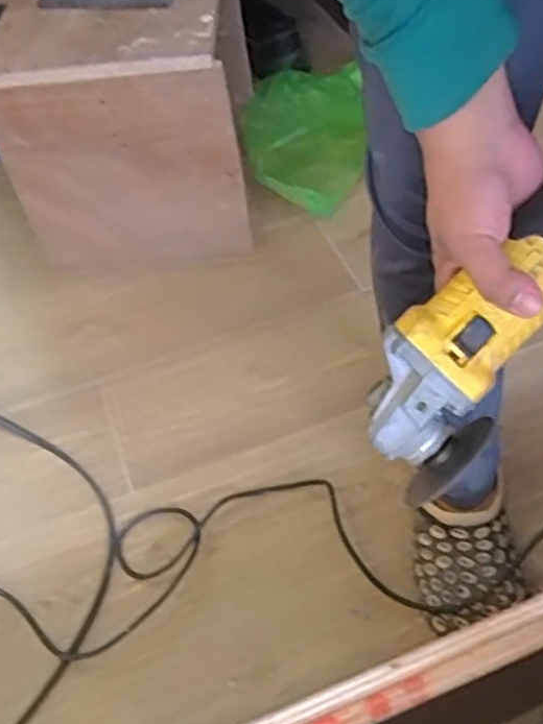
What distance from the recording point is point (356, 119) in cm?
134.4

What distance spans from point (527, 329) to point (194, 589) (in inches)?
19.84

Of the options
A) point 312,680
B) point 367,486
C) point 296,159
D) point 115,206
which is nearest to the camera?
point 312,680

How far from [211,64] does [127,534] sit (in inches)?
23.03

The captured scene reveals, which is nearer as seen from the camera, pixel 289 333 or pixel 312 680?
pixel 312 680

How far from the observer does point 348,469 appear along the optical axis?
892mm

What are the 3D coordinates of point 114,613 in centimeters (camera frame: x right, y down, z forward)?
(-17.2, 28.0, 80.6)

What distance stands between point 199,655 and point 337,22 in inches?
55.18

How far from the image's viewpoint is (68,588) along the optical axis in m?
0.837

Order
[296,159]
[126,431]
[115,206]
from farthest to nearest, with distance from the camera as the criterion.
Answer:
[296,159] → [115,206] → [126,431]

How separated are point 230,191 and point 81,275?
0.935ft

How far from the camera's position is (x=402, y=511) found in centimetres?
86.0

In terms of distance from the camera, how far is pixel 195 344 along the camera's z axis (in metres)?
1.083

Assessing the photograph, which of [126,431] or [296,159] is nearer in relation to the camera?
[126,431]

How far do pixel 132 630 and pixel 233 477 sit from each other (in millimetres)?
218

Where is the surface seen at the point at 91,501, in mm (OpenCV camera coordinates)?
(-221, 174, 911)

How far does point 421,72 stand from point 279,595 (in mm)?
572

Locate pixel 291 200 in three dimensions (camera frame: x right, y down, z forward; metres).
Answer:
(0.035, -0.256, 1.213)

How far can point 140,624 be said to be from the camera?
2.569 ft

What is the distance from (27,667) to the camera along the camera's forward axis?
0.780m

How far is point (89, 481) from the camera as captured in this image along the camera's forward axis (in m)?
0.930

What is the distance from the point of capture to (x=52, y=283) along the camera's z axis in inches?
47.09
